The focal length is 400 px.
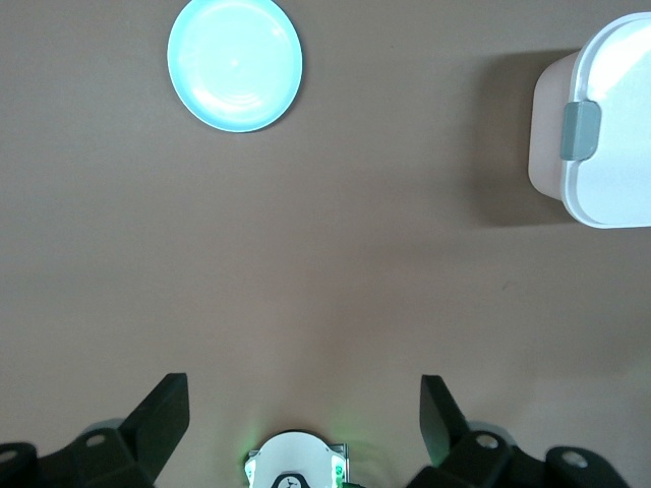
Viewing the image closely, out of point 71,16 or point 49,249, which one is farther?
point 49,249

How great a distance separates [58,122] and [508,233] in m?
0.709

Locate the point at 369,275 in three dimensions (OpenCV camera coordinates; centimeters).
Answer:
(6.8, 4.4, 65.3)

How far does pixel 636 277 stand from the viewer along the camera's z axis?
0.671 meters

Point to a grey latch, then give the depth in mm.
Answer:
(582, 129), 446 mm

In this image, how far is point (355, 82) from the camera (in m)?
0.570

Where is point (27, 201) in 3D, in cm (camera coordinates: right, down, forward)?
(-46.2, -7.2, 60.1)

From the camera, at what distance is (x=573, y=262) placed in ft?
2.163

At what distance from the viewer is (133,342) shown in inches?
26.44

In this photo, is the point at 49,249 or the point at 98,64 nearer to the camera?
the point at 98,64

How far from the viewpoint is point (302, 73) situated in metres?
0.565

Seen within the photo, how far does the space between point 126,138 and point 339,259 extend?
37.0 cm

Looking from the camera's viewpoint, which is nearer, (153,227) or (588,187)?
(588,187)

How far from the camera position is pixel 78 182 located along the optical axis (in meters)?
0.595

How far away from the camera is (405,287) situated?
66.1 centimetres

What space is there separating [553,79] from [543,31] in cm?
10.4

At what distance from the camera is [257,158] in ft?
1.951

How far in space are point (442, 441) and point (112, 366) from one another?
714 millimetres
